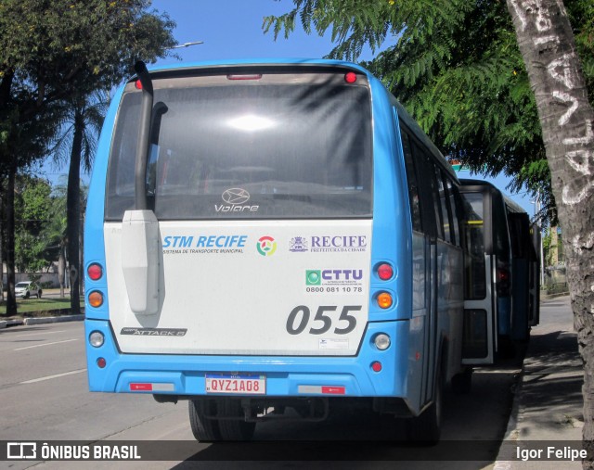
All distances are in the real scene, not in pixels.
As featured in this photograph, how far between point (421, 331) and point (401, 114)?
5.64 feet

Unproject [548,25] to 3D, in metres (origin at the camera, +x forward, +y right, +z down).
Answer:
(4.82, 1.42, -1.19)

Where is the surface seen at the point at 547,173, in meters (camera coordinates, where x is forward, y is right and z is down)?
(10.44, 3.07, -0.75)

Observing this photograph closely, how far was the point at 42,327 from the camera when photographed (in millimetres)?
28812

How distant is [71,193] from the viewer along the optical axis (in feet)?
129

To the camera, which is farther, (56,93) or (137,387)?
(56,93)

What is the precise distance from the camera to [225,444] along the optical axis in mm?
8039

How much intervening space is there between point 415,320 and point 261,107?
196 cm

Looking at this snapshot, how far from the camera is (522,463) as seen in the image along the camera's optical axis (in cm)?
671

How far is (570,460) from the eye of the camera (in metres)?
6.78

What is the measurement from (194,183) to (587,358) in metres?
3.03

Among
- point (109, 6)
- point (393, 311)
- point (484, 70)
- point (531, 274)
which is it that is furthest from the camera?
point (109, 6)

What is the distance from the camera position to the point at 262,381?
5.96 meters

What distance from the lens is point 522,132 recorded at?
966 centimetres

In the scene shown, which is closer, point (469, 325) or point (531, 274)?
point (469, 325)

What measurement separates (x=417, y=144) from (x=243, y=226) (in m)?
2.07

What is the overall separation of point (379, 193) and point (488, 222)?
5544 mm

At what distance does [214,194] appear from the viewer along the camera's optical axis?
6.21m

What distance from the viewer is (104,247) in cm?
623

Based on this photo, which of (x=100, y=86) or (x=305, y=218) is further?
(x=100, y=86)

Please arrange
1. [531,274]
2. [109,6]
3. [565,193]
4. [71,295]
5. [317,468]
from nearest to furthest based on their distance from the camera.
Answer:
[565,193] < [317,468] < [531,274] < [109,6] < [71,295]

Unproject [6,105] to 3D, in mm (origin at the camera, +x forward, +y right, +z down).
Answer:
(31469, -10738, -4811)

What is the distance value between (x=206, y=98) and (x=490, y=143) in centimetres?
477
